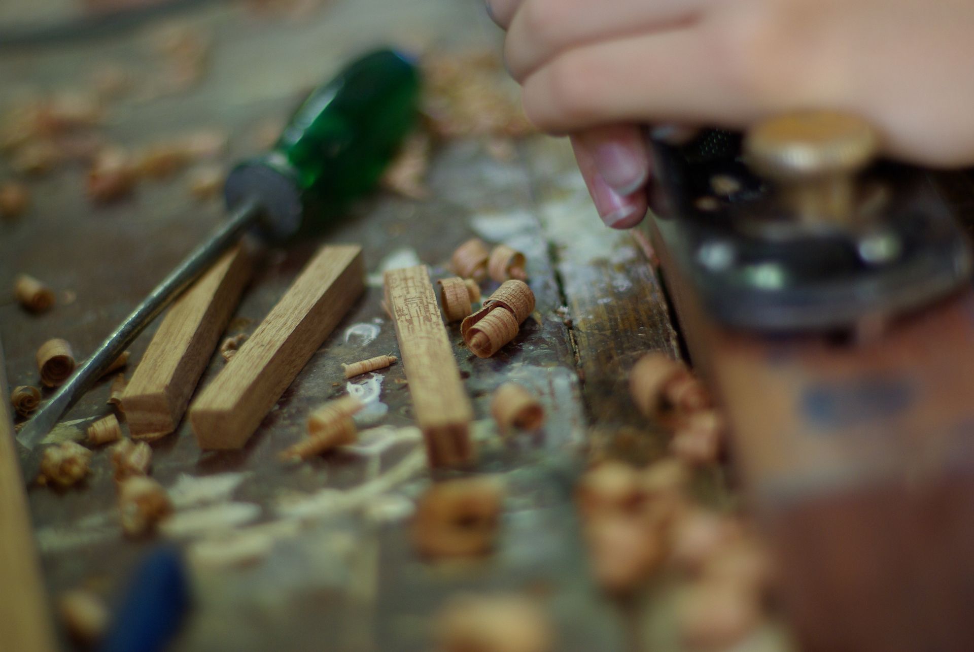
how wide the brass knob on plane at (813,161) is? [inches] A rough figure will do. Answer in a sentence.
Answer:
The physical width of the brass knob on plane at (813,161) comes out to 1 in.
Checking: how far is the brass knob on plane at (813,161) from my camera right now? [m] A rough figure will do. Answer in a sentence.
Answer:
From where the picture was taken, the brass knob on plane at (813,161) is about 0.30 m away.
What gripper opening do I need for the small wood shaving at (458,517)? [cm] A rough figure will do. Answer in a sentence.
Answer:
The estimated width of the small wood shaving at (458,517) is 2 cm.
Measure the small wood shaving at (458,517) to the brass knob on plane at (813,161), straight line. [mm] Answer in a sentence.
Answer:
Between the small wood shaving at (458,517) and the brass knob on plane at (813,161), the distance is 114 mm.
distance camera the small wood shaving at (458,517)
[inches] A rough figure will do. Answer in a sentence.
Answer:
Relative to the camera, the small wood shaving at (458,517) sits at a depth of 12 in.
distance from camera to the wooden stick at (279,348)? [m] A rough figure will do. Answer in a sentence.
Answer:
Seen from the camera, the wooden stick at (279,348) lies at a depth of 0.37 m.
